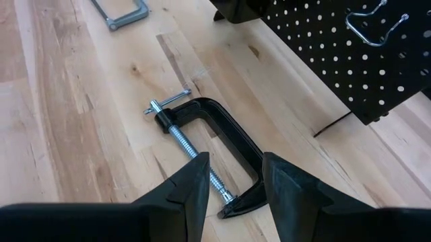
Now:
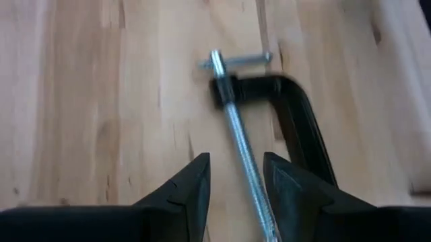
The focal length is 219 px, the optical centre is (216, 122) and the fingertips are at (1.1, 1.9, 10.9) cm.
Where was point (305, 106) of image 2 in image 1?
[220, 110]
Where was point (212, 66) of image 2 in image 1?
[153, 109]
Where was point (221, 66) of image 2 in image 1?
[158, 107]
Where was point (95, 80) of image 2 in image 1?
[84, 145]
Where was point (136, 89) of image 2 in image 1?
[111, 141]
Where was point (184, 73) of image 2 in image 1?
[138, 120]
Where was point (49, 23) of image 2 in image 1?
[46, 124]
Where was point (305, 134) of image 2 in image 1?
[226, 125]
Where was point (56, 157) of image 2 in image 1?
[74, 199]
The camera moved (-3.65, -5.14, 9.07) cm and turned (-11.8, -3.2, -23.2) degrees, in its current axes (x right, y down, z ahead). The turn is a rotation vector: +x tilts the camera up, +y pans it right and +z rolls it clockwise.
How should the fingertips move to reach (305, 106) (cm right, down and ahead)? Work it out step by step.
In image 1: (220, 110)
Lens distortion: small
Corrected for the turn = (220, 110) rotated by (11.8, 3.2, 23.2) degrees = (246, 70)
Shift in x = 246 − 305 = -59 px
Pixels from centre = 246 − 216 = 30 px
Depth = (focal length × move right − pixels from centre × move ahead) ÷ shift = (219 × (-3.65) − 30 × 9.07) ÷ (-59) = (-799.35 − 272.1) ÷ (-59) = -1071.45 ÷ (-59) = 18.2 cm
Right of the camera = (x − centre x) × depth ÷ focal length = (305 − 216) × 18.2 ÷ 219 = 7.4 cm
Down from the camera = (y − centre y) × depth ÷ focal length = (106 − 122) × 18.2 ÷ 219 = -1.3 cm
From the fingertips = (right, down, depth) − fingertips = (7.4, -1.3, 18.2) − (1.1, 1.9, 10.9) = (6.3, -3.2, 7.3) cm
If I closed now, would that point be between the fingertips? no
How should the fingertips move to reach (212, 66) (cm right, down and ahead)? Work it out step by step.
In image 1: (153, 109)
Lens distortion: small
Corrected for the turn = (153, 109) rotated by (11.8, 3.2, 23.2) degrees = (183, 42)
Shift in x = 183 − 212 = -29 px
Pixels from centre = 183 − 216 = -33 px
Depth = (focal length × move right − pixels from centre × move ahead) ÷ shift = (219 × (-3.65) − (-33) × 9.07) ÷ (-29) = (-799.35 − (-299.31)) ÷ (-29) = -500.04 ÷ (-29) = 17.2 cm
Right of the camera = (x − centre x) × depth ÷ focal length = (212 − 216) × 17.2 ÷ 219 = -0.3 cm
Down from the camera = (y − centre y) × depth ÷ focal length = (66 − 122) × 17.2 ÷ 219 = -4.4 cm
From the fingertips = (right, down, depth) − fingertips = (-0.3, -4.4, 17.2) − (1.1, 1.9, 10.9) = (-1.4, -6.3, 6.3) cm
If I closed now, would that point be between the fingertips? no
